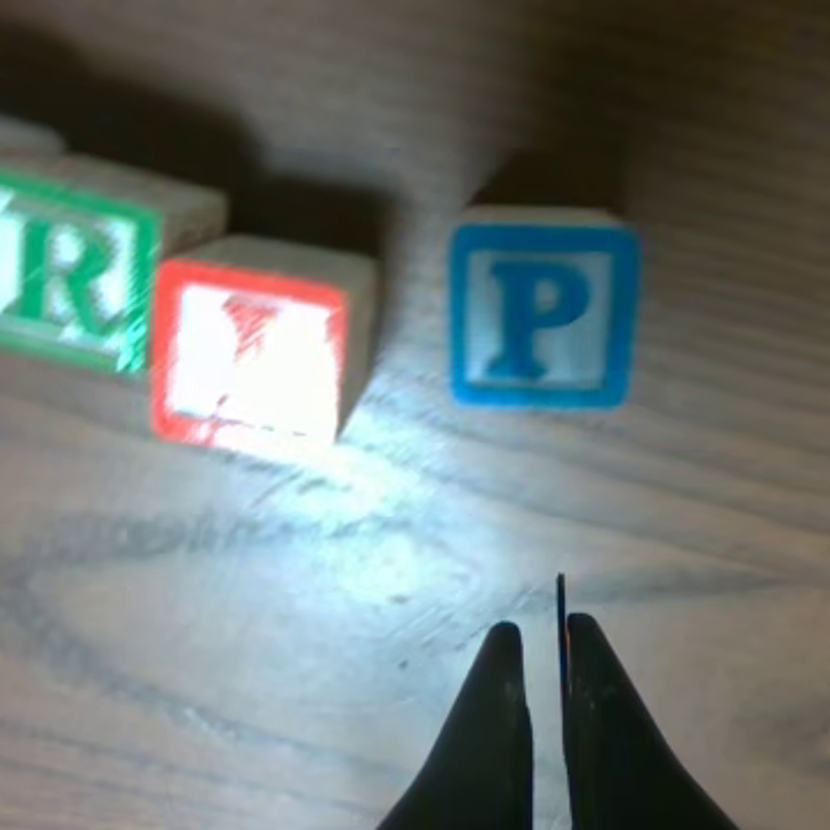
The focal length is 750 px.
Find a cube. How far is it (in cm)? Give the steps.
Pixel: (545, 261)
Edge pixels: (450, 307), (637, 307)
Size in the image = 637 - 450 = 187 px
Physical size ≈ 3.0 cm
Distance = focal length · physical size / size in the image = 750 · 3.0 / 187 = 12.0 cm
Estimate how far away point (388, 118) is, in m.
0.137
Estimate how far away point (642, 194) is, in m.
0.142
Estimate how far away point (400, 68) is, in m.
0.134
